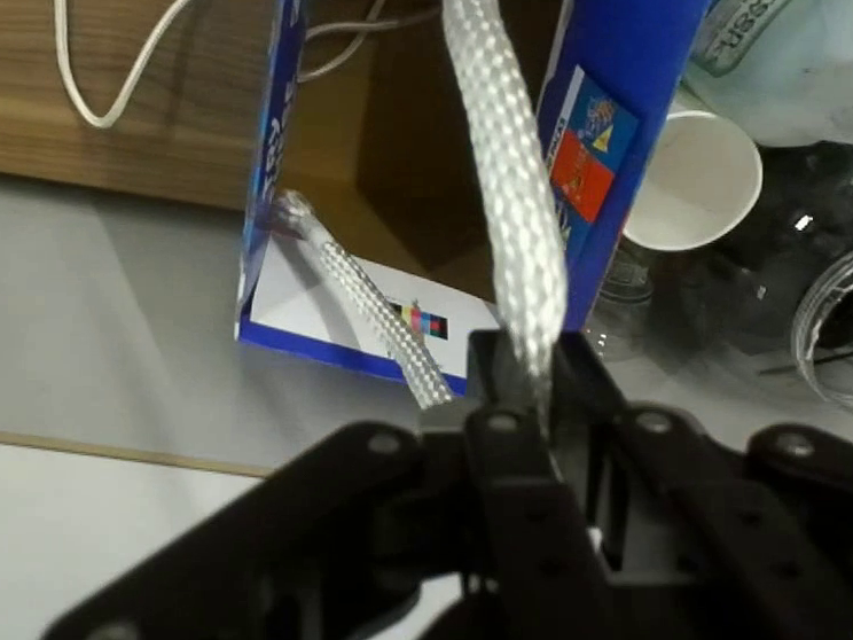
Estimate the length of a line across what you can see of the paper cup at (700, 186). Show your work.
Real size ≈ 8.7 cm
Opposite edges: (674, 252), (727, 120)
Apparent size = sqrt((727 - 674)^2 + (252 - 120)^2) = 142 px
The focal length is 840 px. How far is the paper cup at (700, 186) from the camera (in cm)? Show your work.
Depth = focal length * real size / apparent size = 840 * 8.7 / 142 = 51.5 cm
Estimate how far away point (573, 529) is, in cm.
9.5
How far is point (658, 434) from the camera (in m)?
0.125
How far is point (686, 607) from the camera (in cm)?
9.2
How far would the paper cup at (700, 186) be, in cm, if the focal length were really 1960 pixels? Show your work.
Depth = focal length * real size / apparent size = 1960 * 8.7 / 142 = 120.1 cm
